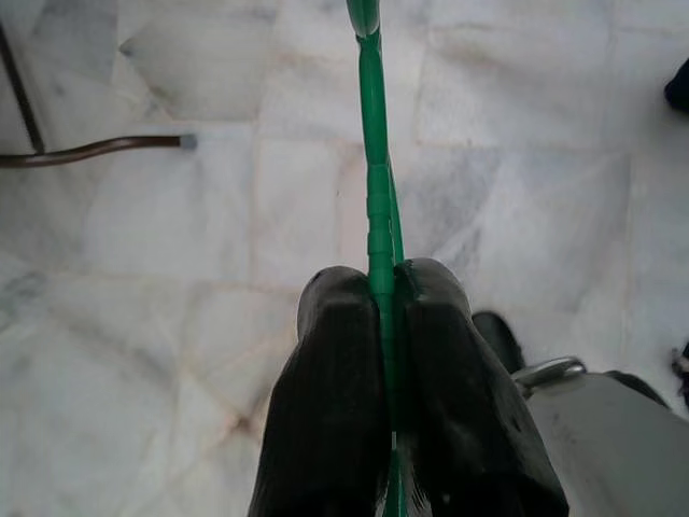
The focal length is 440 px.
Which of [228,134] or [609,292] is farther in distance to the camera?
[228,134]

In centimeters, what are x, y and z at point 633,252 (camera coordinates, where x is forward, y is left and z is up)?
(61.3, -40.7, 0.7)

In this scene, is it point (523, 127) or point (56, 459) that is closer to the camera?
point (523, 127)

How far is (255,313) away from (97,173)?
432 millimetres

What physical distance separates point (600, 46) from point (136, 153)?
0.806m

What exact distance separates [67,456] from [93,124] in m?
0.630

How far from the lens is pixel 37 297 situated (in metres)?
0.838

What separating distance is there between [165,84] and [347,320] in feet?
2.882

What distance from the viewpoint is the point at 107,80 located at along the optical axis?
83.4 centimetres

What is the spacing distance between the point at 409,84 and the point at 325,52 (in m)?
0.158

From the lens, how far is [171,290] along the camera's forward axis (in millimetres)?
754

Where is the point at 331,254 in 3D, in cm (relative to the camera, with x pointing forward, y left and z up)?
(69.2, 2.8, 0.4)

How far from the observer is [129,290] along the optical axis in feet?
2.568

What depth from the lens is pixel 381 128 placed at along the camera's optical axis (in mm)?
97

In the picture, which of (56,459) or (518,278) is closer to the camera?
(518,278)

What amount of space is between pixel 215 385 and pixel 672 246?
722mm

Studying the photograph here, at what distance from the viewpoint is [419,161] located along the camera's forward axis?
2.227 ft

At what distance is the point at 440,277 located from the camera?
0.085 m

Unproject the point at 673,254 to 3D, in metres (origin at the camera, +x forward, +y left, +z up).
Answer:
(0.604, -0.457, 0.004)

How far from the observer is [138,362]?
29.94 inches

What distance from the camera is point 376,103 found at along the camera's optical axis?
0.097 m
